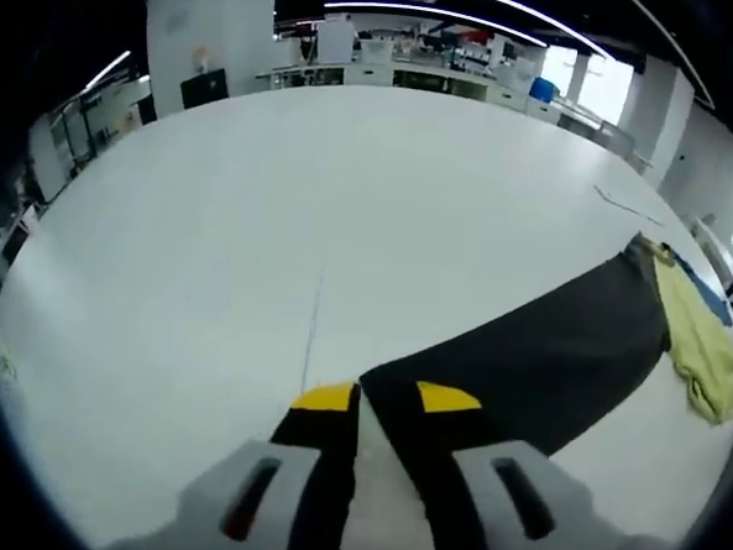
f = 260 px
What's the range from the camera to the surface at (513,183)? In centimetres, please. 28.2 cm.
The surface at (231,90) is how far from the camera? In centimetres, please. 155.7 cm.
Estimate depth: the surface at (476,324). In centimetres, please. 15.0 cm.
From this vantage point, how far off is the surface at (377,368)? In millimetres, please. 127 mm.
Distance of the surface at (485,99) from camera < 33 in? No.
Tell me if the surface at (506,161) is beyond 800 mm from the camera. No.
